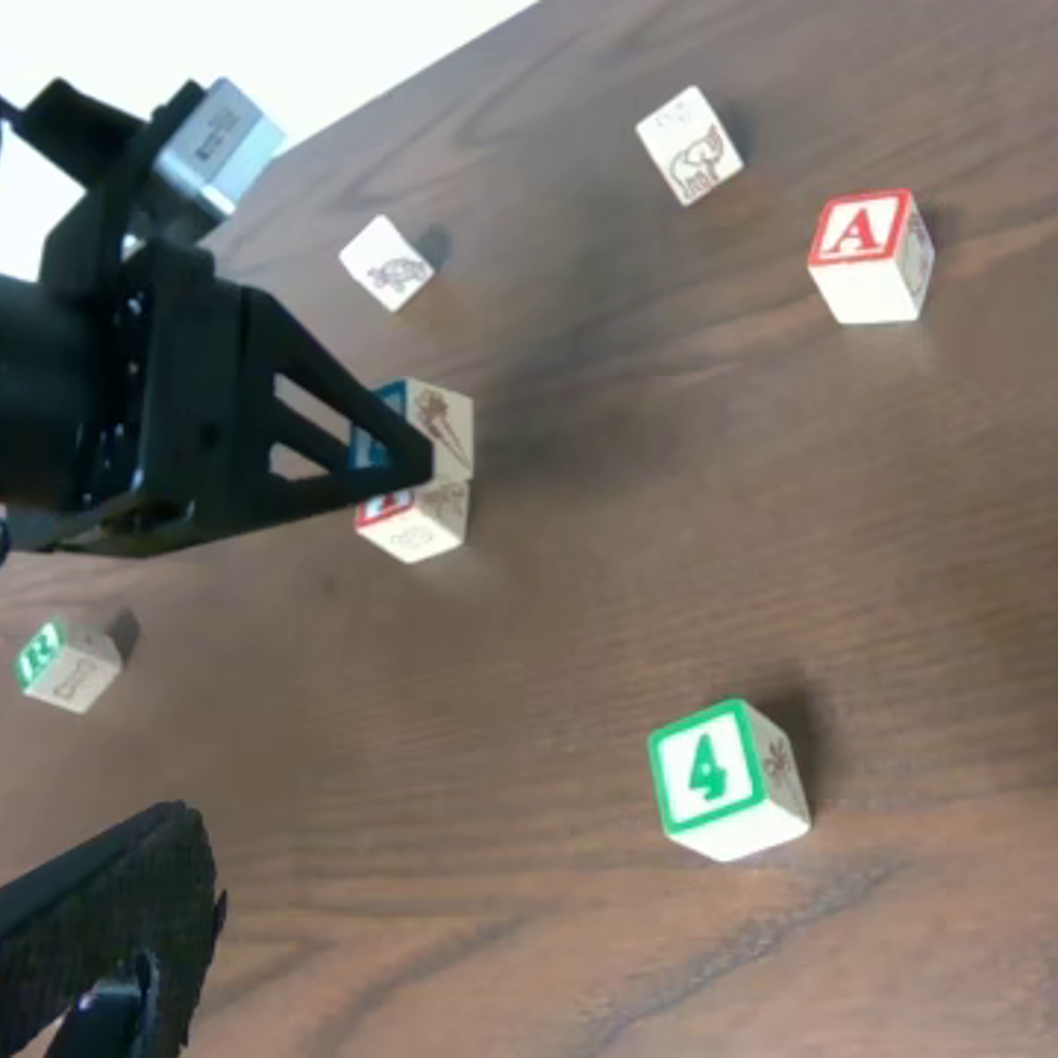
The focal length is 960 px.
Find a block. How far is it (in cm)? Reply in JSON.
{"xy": [733, 806], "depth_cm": 23.7}
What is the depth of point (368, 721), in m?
0.356
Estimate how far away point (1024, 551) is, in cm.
26.2
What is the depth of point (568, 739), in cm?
30.7
